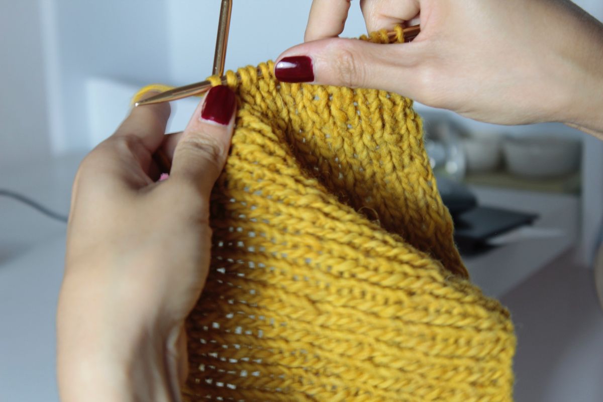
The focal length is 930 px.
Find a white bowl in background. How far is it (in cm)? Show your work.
Location: (540, 156)
Edge pixels: (503, 154), (579, 157)
Size in pixels = sqrt((579 - 503)**2 + (157 - 154)**2) = 76 px
Physical size ~ 13.5 cm
Depth = focal length * physical size / size in pixels = 930 * 13.5 / 76 = 165.2 cm
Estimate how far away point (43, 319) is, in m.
1.02
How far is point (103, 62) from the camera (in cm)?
180.2
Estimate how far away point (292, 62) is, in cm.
76.4
